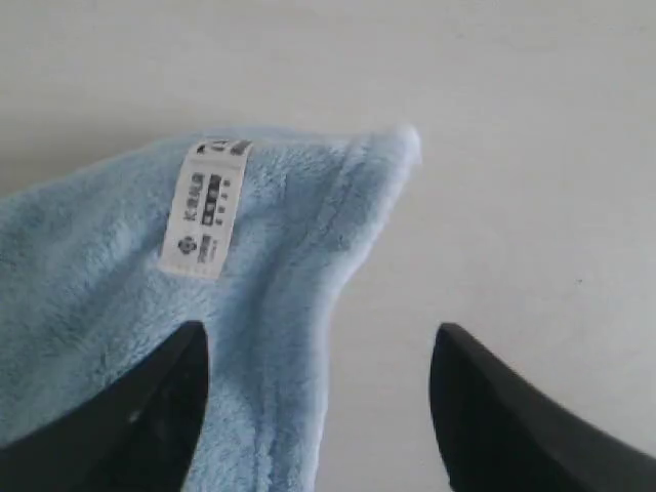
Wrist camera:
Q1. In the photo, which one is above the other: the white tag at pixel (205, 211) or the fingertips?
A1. the white tag at pixel (205, 211)

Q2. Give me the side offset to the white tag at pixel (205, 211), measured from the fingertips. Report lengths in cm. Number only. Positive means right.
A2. -4.6

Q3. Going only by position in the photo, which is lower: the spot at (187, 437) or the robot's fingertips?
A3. the spot at (187, 437)

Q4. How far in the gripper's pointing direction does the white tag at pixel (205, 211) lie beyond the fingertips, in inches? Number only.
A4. 3.5

